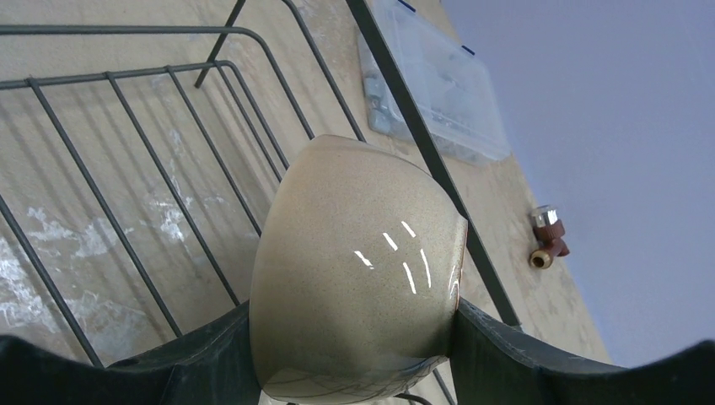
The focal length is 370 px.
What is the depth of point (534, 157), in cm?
57.1
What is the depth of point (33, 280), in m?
0.156
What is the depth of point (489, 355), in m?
0.087
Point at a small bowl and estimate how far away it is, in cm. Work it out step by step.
Pixel: (361, 253)
Edges: (255, 259), (458, 294)
Apparent size = sqrt((458 - 255)**2 + (294 - 259)**2) = 206 px
Real size ~ 6.5 cm
Distance from the camera = focal length * real size / apparent size = 370 * 6.5 / 206 = 11.7 cm
